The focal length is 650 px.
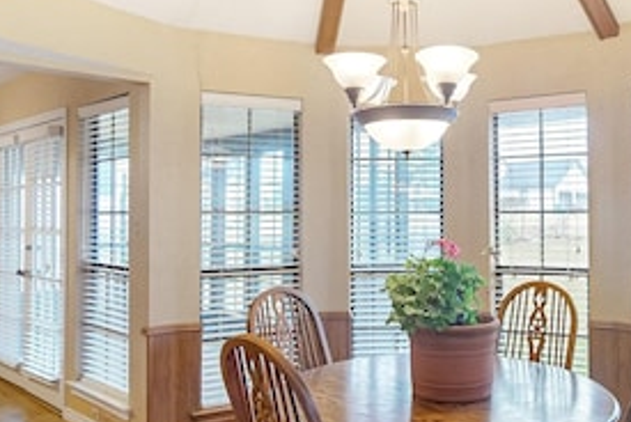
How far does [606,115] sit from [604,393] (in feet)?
6.18

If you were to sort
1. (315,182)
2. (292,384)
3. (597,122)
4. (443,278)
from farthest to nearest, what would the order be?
1. (315,182)
2. (597,122)
3. (443,278)
4. (292,384)

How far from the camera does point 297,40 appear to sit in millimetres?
4211

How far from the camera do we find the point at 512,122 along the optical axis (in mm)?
3989

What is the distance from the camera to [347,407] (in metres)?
2.28

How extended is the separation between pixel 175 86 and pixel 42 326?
8.49 ft

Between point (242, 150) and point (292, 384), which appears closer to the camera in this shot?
point (292, 384)

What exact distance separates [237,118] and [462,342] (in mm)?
2449

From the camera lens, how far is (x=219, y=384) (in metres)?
4.15

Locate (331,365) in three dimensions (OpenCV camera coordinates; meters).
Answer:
(0.09, 0.69, 2.92)

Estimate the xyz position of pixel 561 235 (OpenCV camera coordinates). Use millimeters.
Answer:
(1526, 148, 3797)

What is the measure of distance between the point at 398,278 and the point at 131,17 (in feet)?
8.15

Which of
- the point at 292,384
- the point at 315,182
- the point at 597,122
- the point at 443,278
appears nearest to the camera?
the point at 292,384

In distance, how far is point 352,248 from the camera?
14.3 feet

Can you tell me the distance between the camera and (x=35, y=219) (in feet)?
18.5

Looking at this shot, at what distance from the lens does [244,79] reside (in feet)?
13.7

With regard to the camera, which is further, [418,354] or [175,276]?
[175,276]

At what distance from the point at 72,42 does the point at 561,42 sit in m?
2.75

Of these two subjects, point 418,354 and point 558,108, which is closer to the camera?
point 418,354

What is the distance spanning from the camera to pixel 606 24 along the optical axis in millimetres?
3501

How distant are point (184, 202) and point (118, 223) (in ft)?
2.25

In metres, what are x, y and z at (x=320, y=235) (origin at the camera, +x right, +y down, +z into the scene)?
(0.06, 0.16, 4.27)

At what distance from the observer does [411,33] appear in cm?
395
